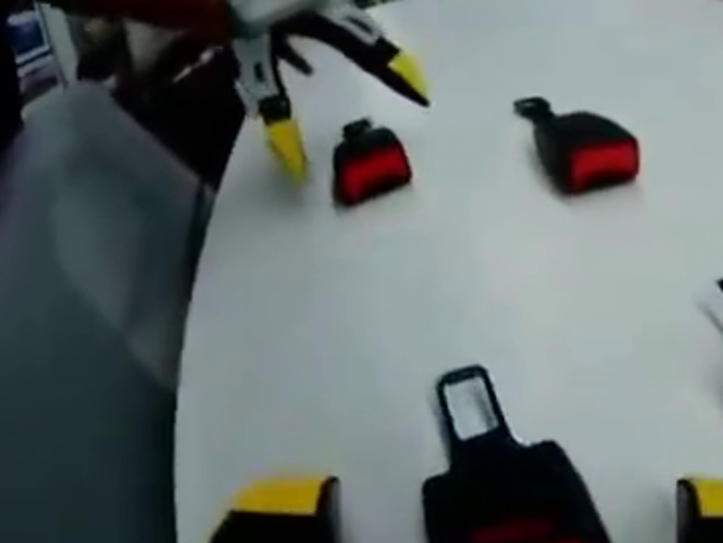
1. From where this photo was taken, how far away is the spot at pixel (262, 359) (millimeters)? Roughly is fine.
Roughly 217 mm.
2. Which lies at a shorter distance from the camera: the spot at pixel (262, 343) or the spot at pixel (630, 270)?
The spot at pixel (630, 270) is the nearer one.
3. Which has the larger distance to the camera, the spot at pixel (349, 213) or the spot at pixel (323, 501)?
The more distant is the spot at pixel (349, 213).
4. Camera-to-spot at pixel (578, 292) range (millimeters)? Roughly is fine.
Roughly 174 mm from the viewpoint.
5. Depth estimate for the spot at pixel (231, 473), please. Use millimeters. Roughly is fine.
The camera is 174 mm from the spot at pixel (231, 473).
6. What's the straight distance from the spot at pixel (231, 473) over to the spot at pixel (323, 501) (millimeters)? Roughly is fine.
Around 97 mm.
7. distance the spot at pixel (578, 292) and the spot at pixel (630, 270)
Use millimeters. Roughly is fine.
It's about 30 mm.
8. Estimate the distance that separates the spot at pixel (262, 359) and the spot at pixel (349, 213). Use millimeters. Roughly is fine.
I'd say 119 mm.
